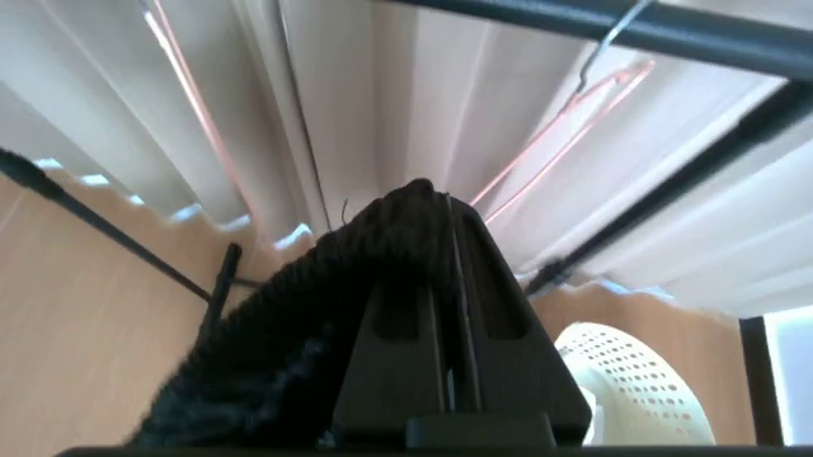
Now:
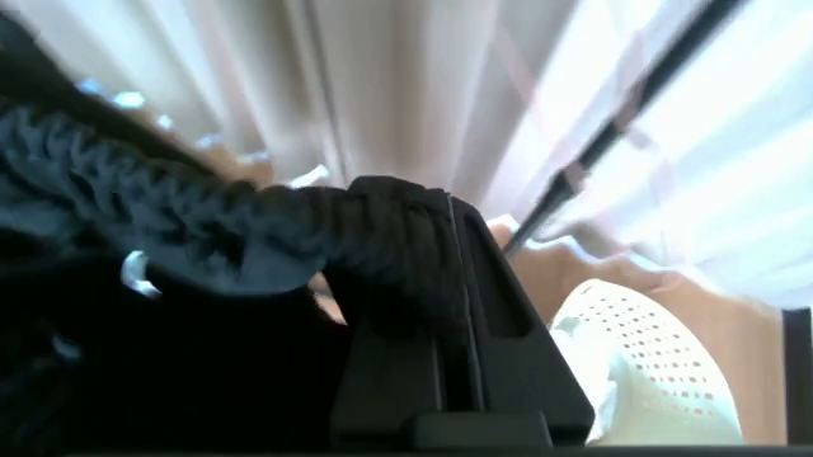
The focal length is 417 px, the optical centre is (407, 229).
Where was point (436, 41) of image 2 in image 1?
[415, 130]
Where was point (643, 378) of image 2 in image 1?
[627, 401]
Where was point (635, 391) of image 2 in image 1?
[621, 414]
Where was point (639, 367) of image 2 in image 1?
[622, 391]
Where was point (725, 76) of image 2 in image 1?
[672, 153]
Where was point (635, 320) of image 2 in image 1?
[615, 350]
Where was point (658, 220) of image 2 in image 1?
[625, 256]
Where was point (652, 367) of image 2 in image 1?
[634, 390]
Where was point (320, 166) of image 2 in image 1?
[303, 225]
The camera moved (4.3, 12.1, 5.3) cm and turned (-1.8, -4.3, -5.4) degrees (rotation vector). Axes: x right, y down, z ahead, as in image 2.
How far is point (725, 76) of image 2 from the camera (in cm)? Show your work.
Match in image 1: (672, 153)
Lens distortion: small
Without the rotation = (672, 153) rotated by (1.8, 4.3, 5.4) degrees = (727, 163)
Disparity in y = 163 - 76 = 87 px
Pixels from centre = 163 - 229 = -66 px
Depth = (focal length * move down - pixels from centre * move ahead) / disparity = (417 * 12.1 - (-66) * 5.3) / 87 = (5045.7 - (-349.8)) / 87 = 5395.5 / 87 = 62.0 cm
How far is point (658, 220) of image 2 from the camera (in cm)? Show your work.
Match in image 1: (625, 256)
Lens distortion: small
Without the rotation = (625, 256) rotated by (1.8, 4.3, 5.4) degrees = (663, 267)
Disparity in y = 267 - 220 = 47 px
Pixels from centre = 267 - 229 = 38 px
Depth = (focal length * move down - pixels from centre * move ahead) / disparity = (417 * 12.1 - 38 * 5.3) / 47 = (5045.7 - 201.4) / 47 = 4844.3 / 47 = 103.1 cm
